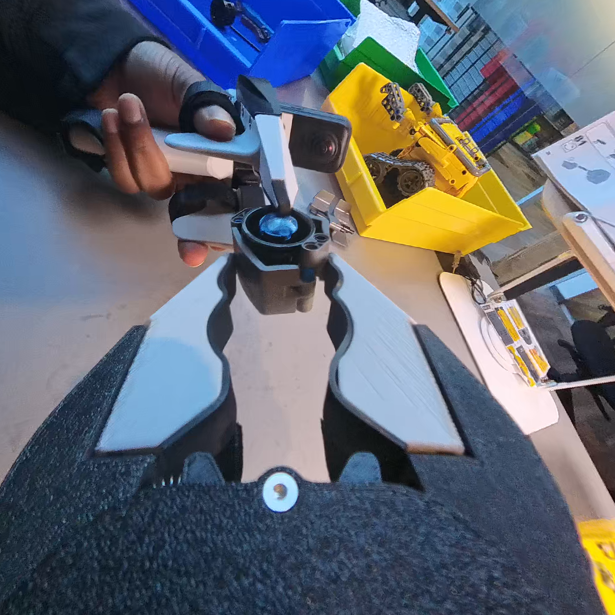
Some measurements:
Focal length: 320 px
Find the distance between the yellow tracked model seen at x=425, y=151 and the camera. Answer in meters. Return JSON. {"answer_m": 0.396}
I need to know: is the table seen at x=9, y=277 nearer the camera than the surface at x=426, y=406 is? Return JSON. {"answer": false}
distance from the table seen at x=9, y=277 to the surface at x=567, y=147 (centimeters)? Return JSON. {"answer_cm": 55.0}
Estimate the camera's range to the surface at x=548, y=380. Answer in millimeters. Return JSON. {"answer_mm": 469}
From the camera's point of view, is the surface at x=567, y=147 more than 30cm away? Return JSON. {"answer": true}
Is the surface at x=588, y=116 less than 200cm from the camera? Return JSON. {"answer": false}
